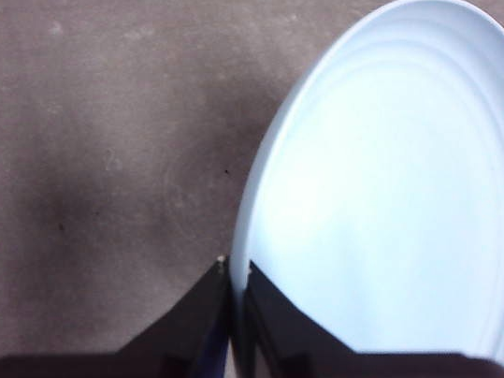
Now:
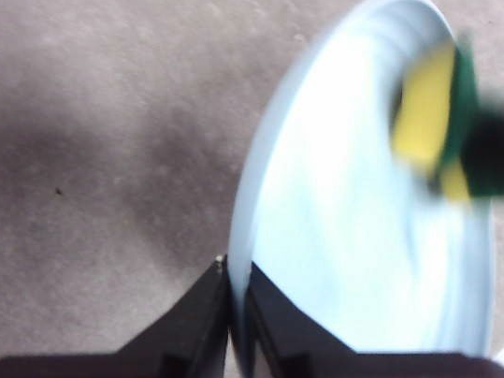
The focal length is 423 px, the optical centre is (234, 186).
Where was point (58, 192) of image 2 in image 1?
[226, 172]
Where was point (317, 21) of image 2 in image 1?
hidden
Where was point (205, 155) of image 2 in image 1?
hidden
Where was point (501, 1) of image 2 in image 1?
out of view
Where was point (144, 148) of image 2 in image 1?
hidden
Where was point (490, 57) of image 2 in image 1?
out of view
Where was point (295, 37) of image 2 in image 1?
hidden
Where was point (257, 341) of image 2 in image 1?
on the gripper
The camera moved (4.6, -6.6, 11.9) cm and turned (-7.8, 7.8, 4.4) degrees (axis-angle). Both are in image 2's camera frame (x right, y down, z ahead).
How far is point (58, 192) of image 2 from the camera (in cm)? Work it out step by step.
Same point in image 1: (226, 172)
Lens distortion: small
Corrected for the turn = (226, 172) rotated by (7.8, -7.8, -4.4) degrees = (164, 116)
Disparity in x = 164 - 58 = 106 px
Pixels from centre = 164 - 234 = -70 px
Depth = (focal length * move right - pixels from centre * move ahead) / disparity = (423 * 4.6 - (-70) * 11.9) / 106 = (1945.8 - (-833)) / 106 = 2778.8 / 106 = 26.2 cm
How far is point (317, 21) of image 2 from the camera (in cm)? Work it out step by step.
Same point in image 1: hidden, so can't triangulate
Estimated depth: about 38.5 cm
